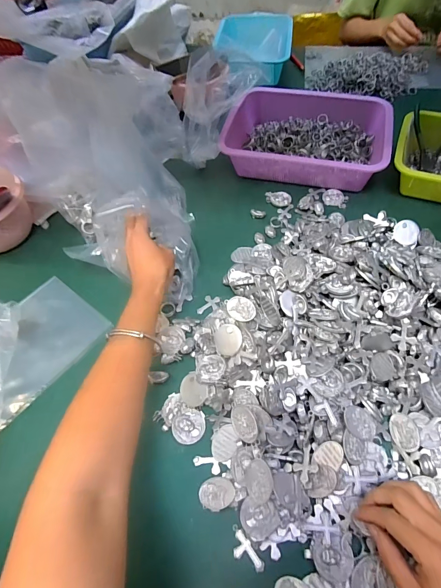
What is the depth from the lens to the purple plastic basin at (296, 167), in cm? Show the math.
Opposite edges: (221, 130), (392, 147)
Physical size across the line of sight ~ 34.2 cm
Apparent size = sqrt((392 - 221)**2 + (147 - 130)**2) = 172 px
Focal length ~ 340 px
Depth = focal length * physical size / apparent size = 340 * 34.2 / 172 = 67.6 cm
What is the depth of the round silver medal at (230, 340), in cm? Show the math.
Opposite edges: (228, 323), (228, 357)
Physical size across the line of sight ~ 4.3 cm
Apparent size = 357 - 323 = 34 px
Depth = focal length * physical size / apparent size = 340 * 4.3 / 34 = 43.0 cm
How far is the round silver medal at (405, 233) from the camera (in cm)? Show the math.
Opposite edges: (392, 233), (419, 233)
Physical size across the line of sight ~ 4.2 cm
Apparent size = 419 - 392 = 27 px
Depth = focal length * physical size / apparent size = 340 * 4.2 / 27 = 52.9 cm
